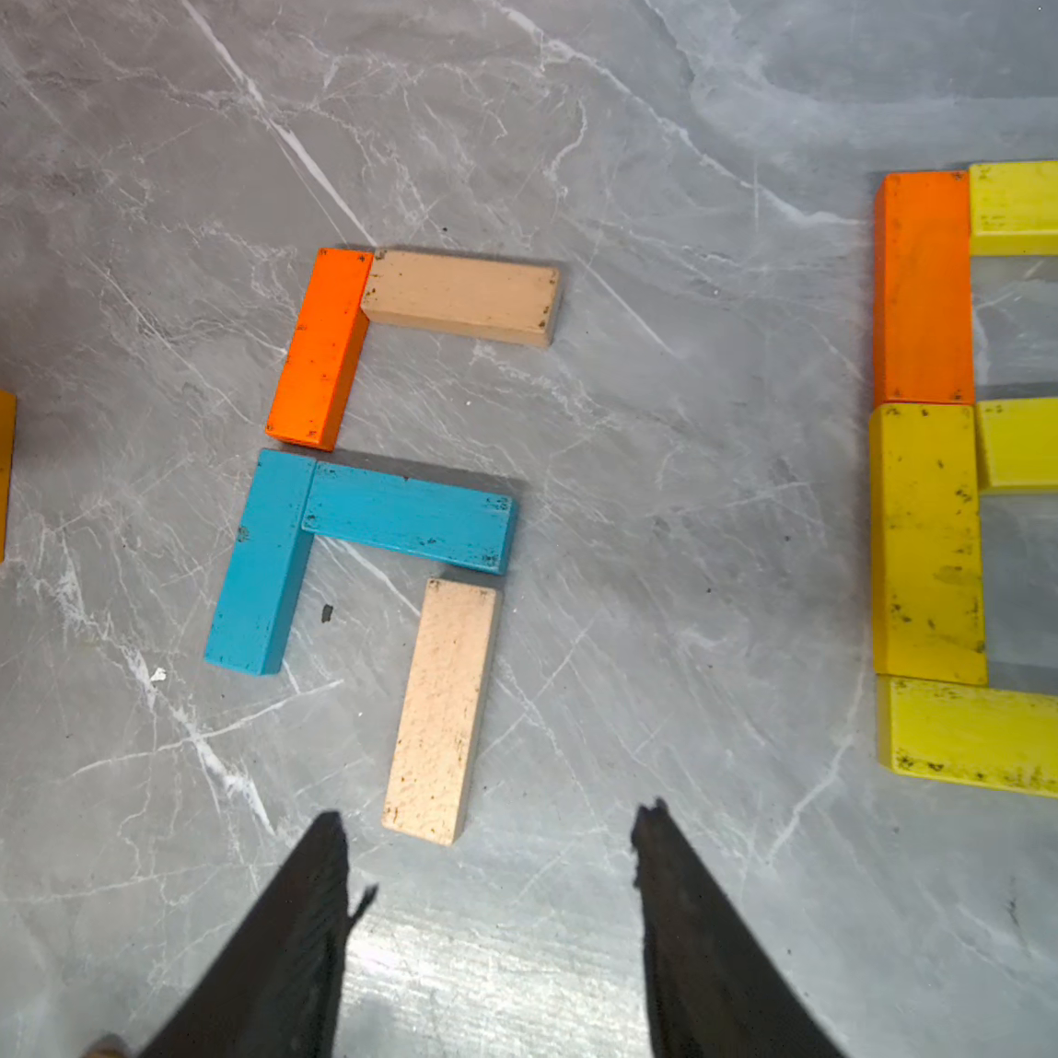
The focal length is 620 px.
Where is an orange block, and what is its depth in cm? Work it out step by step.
Pixel: (306, 415)
Endpoints: (298, 444), (351, 251)
Apparent span = √((351 - 298)² + (444 - 251)²) = 200 px
Physical span ≈ 8.9 cm
Depth = focal length × physical span / apparent span = 620 × 8.9 / 200 = 27.6 cm
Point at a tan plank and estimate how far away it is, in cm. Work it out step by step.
Pixel: (441, 710)
Endpoints: (405, 704), (479, 718)
Apparent span = √((479 - 405)² + (718 - 704)²) = 75 px
Physical span ≈ 3.0 cm
Depth = focal length × physical span / apparent span = 620 × 3.0 / 75 = 24.8 cm
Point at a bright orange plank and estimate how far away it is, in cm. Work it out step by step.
Pixel: (920, 200)
Endpoints: (920, 173), (924, 402)
Apparent span = √((924 - 920)² + (402 - 173)²) = 229 px
Physical span ≈ 8.8 cm
Depth = focal length × physical span / apparent span = 620 × 8.8 / 229 = 23.8 cm
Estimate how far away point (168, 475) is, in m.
0.306
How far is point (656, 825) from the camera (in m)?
0.089
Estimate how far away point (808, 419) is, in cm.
24.5
